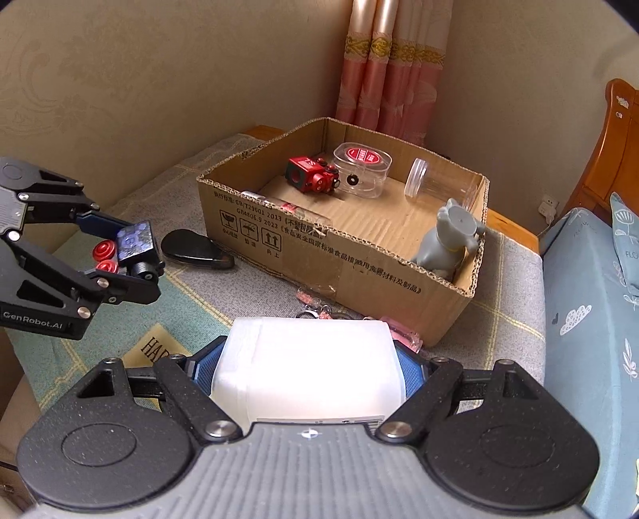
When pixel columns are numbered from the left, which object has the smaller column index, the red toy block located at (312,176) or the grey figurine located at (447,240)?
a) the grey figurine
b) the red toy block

b

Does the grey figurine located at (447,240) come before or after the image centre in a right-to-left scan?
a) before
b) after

a

